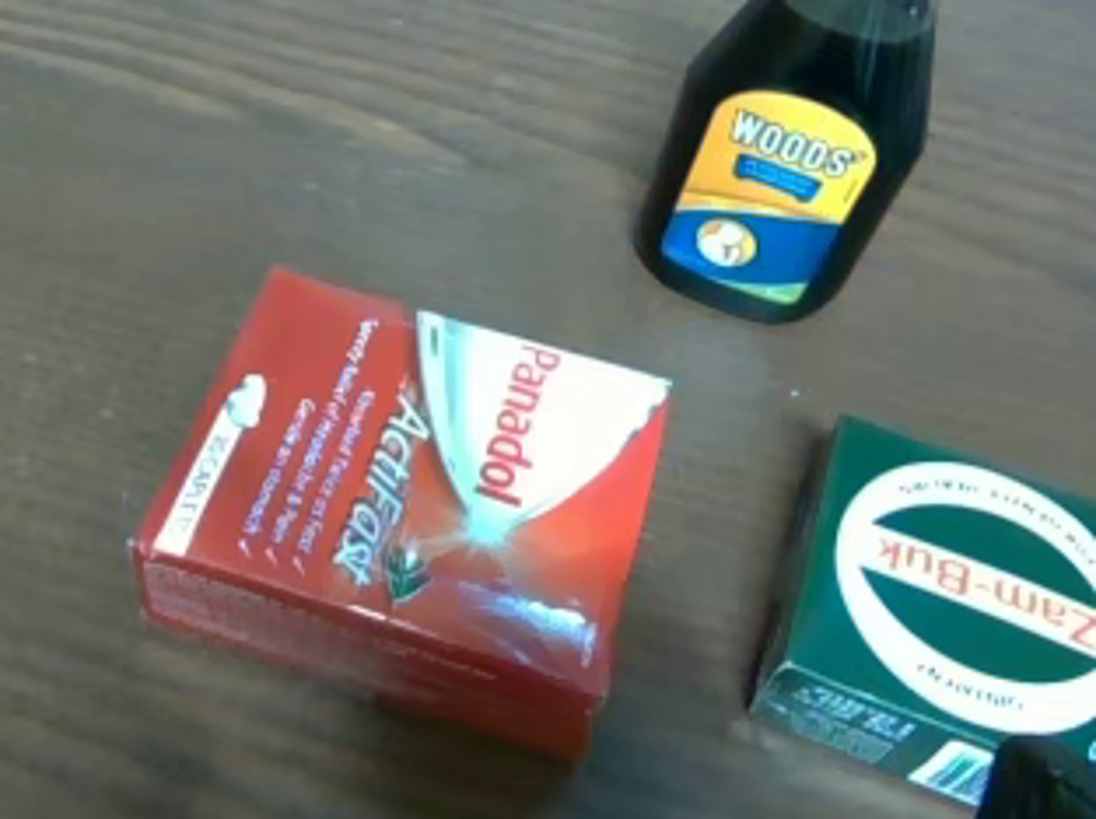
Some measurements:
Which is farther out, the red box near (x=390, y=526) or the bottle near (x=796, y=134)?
the bottle

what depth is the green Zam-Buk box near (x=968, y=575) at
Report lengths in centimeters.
around 21.5cm

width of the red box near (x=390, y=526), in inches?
around 3.3in

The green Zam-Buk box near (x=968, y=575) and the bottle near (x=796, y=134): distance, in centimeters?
around 9.5cm

